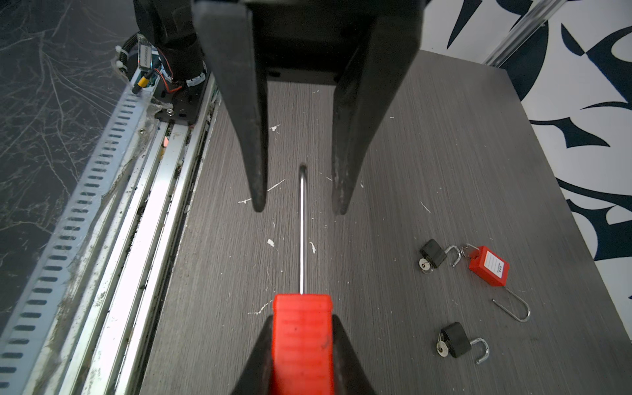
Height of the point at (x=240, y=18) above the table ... 258 mm.
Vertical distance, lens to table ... 307 mm.
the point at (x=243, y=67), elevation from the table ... 246 mm.
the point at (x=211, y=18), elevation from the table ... 256 mm.
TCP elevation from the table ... 202 mm.
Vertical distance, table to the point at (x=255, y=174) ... 215 mm.
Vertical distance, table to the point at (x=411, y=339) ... 0 mm.
